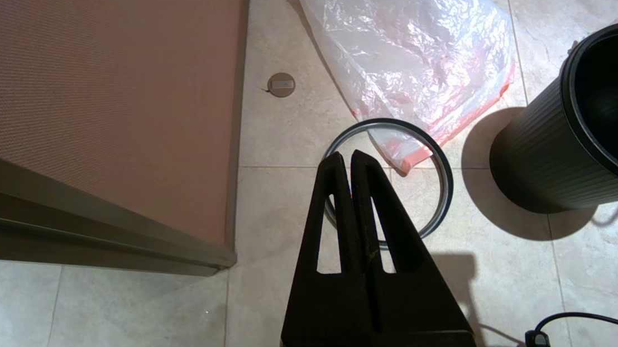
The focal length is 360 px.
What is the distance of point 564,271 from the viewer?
67.5cm

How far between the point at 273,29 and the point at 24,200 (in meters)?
0.722

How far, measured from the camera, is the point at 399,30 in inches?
31.07

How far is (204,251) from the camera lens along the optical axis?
0.449m

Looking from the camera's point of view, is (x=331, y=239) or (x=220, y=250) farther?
(x=331, y=239)

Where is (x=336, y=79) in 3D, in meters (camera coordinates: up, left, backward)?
(0.201, -0.059, -0.779)

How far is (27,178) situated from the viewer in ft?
0.559

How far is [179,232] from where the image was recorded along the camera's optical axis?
353 mm

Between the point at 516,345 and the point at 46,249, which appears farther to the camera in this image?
the point at 516,345

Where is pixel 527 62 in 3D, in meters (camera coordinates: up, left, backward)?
(0.243, -0.478, -0.783)

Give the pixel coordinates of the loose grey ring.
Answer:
(441, 170)

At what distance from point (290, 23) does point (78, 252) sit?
68.8 cm

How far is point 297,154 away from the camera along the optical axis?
0.740 meters

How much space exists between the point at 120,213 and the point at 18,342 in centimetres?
61.9

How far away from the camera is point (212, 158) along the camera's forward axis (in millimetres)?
547

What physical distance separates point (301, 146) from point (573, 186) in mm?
471

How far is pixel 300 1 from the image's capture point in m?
0.819

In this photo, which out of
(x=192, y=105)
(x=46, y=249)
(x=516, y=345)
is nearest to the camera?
(x=46, y=249)
